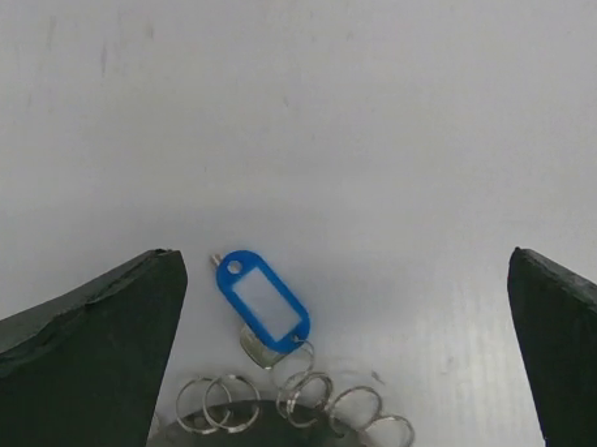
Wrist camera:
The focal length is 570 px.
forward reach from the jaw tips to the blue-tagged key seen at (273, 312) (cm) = 3.5
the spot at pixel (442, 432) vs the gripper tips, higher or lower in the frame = lower
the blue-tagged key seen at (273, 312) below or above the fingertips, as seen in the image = below
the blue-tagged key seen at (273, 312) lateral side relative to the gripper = left
